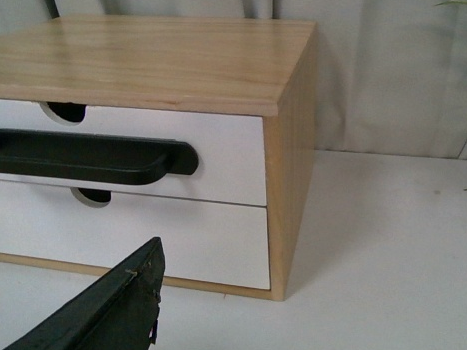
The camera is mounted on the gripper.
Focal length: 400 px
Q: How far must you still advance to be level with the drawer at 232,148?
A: 7.2 in
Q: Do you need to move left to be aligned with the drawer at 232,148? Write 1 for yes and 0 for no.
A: 1
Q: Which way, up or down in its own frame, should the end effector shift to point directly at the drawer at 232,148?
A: down
